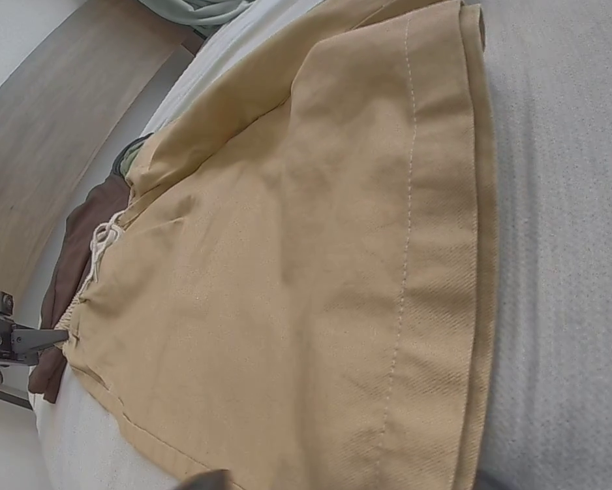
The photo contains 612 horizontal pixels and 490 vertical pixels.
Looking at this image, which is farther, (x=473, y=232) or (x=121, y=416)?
(x=121, y=416)

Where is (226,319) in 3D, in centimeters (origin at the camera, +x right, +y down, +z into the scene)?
(-4.1, 3.7, 17.0)

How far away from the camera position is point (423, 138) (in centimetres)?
10.1

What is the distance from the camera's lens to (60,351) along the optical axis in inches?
17.00

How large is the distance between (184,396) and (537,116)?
0.204 metres

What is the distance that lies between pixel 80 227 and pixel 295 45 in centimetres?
54.6

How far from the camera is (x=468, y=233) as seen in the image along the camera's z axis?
0.265 ft

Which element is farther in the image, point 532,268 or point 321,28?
point 321,28

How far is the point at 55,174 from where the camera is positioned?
2.938 ft

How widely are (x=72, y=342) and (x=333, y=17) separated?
0.418 m

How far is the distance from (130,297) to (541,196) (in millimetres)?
308

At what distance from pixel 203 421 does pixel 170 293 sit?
0.107 metres

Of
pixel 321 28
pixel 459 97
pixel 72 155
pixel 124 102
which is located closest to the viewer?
pixel 459 97

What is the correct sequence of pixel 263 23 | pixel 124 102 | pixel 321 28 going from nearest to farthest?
1. pixel 321 28
2. pixel 263 23
3. pixel 124 102

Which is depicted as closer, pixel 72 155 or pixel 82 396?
pixel 82 396

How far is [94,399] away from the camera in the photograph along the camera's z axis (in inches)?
10.78

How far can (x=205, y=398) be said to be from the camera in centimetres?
15.3

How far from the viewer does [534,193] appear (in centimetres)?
8.7

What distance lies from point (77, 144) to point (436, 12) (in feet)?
3.818

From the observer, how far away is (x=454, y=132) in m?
0.091

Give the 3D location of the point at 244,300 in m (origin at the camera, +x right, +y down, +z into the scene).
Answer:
(-0.031, 0.027, 0.167)

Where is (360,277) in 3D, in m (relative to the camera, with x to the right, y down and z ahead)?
(0.017, 0.010, 0.106)

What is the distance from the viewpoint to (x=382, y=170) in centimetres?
11.0
